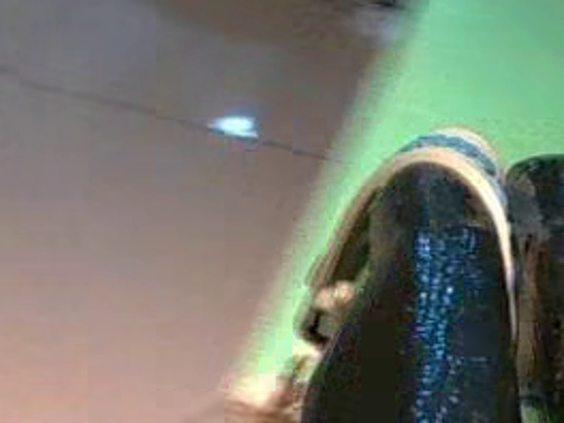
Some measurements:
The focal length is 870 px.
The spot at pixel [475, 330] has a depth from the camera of 0.064 meters.
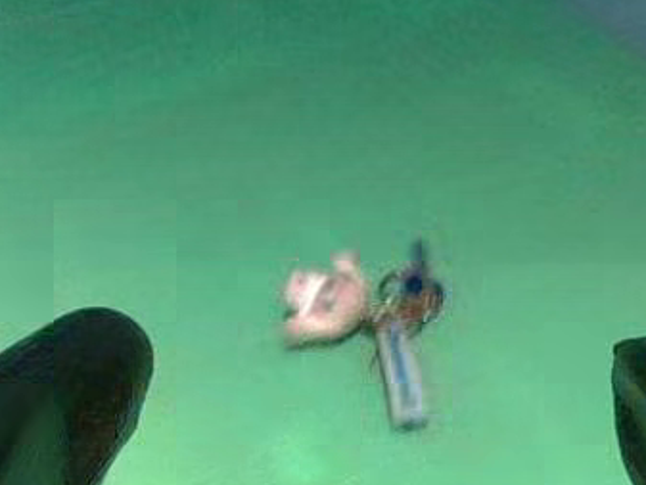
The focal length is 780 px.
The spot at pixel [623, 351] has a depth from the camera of 0.099 meters.
